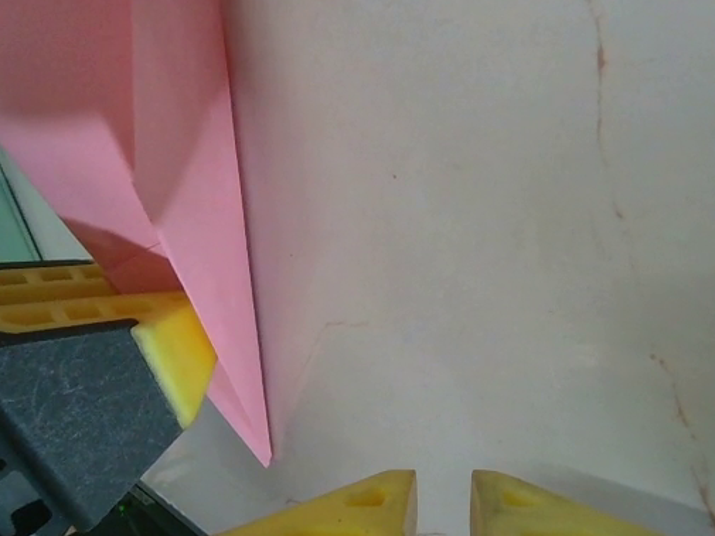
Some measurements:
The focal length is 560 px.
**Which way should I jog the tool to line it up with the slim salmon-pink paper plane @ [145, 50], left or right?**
left

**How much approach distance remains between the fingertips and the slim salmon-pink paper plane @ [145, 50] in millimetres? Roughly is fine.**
about 70 millimetres

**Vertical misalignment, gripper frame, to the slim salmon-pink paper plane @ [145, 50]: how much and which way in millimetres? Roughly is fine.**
up 66 millimetres

